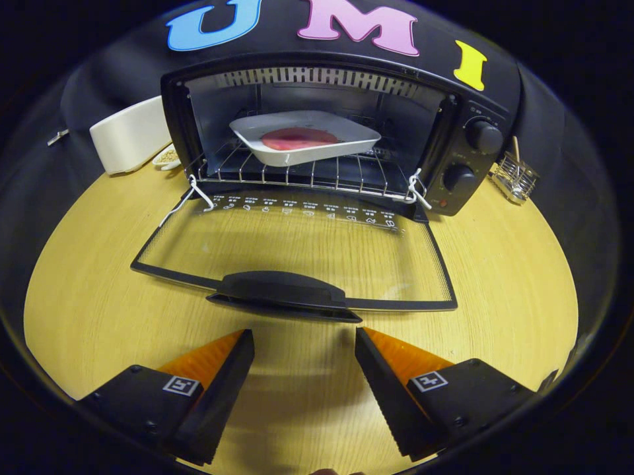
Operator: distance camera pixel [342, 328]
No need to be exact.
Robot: 16 cm.
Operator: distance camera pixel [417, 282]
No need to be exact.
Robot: 20 cm.
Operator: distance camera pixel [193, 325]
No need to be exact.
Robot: 15 cm.
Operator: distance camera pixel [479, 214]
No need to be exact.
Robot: 29 cm.
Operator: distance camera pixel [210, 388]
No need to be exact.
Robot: 6 cm.
